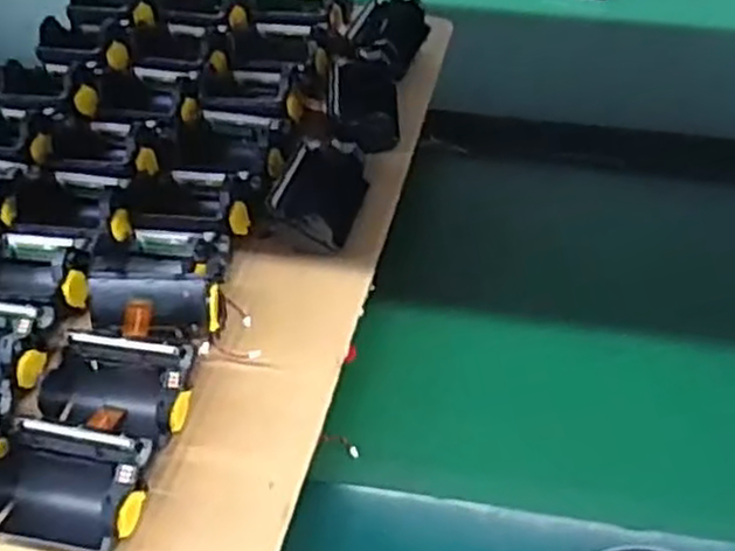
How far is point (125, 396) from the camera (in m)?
0.404
